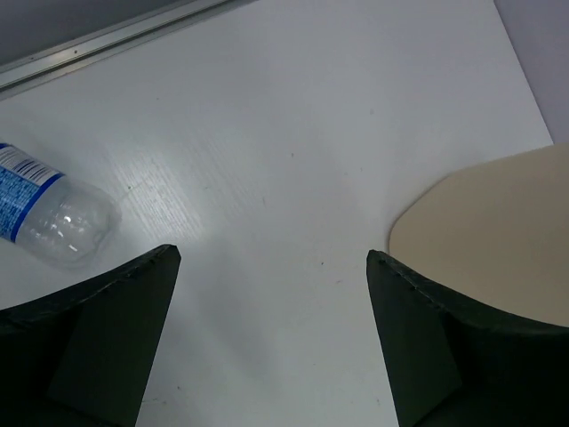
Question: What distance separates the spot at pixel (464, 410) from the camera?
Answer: Roughly 2.9 inches.

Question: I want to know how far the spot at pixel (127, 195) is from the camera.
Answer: Roughly 11.5 inches.

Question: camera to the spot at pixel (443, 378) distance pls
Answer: Roughly 3.1 inches.

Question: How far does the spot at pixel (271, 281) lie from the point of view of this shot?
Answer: Roughly 13.3 inches.

